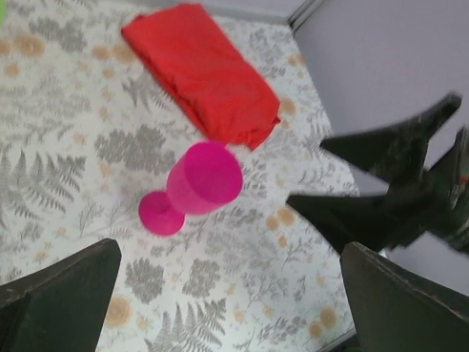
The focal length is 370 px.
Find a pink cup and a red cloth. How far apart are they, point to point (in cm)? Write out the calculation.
Pink cup: at (206, 179), depth ~ 44.0 cm
Red cloth: at (180, 44), depth ~ 67.5 cm
Gap in the image plane ~ 27.0 cm
Depth gap = 67.5 - 44.0 = 23.5 cm
Straight-line distance = sqrt(gap in the image plane**2 + depth gap**2) = sqrt(27.0**2 + 23.5**2) = 35.8 cm
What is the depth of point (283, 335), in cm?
61.7
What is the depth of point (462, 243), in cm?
27.9
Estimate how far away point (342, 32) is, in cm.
88.8
